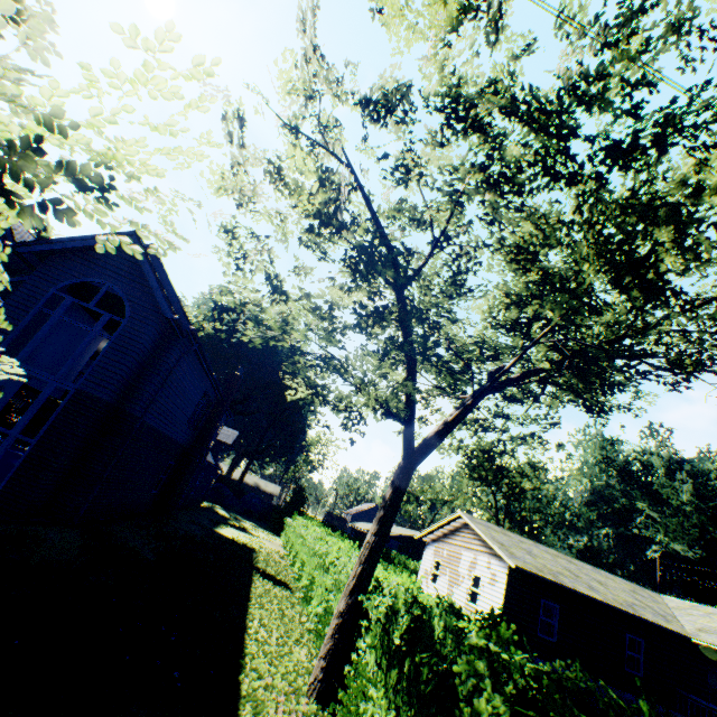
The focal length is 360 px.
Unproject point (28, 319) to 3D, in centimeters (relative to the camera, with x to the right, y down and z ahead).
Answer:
(-1018, -119, 1106)

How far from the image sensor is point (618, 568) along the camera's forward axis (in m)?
62.0

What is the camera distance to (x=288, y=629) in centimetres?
1000

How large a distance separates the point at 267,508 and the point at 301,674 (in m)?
41.2

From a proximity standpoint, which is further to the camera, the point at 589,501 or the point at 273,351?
the point at 589,501

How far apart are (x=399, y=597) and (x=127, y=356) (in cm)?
1034

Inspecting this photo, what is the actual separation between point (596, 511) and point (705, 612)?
52.5m

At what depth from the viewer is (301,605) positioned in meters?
12.8

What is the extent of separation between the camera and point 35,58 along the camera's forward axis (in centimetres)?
139

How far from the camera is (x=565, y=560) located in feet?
73.9

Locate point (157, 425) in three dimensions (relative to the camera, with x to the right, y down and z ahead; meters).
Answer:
(-8.01, 2.66, 14.28)

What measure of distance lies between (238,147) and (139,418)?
948 cm

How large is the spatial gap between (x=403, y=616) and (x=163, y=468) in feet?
50.4

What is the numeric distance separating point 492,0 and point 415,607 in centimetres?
836

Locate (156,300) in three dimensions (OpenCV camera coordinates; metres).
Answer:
(-6.86, -1.96, 12.16)

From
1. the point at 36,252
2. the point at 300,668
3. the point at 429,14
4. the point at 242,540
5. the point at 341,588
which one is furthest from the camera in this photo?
the point at 242,540

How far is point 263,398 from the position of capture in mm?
60250

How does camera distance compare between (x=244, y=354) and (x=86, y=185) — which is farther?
(x=244, y=354)

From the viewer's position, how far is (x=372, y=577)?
26.9ft

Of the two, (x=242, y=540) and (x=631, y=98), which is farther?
(x=242, y=540)

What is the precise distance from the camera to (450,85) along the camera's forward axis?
5.90 m

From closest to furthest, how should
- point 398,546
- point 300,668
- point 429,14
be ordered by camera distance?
point 429,14, point 300,668, point 398,546

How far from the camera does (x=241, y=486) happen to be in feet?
155
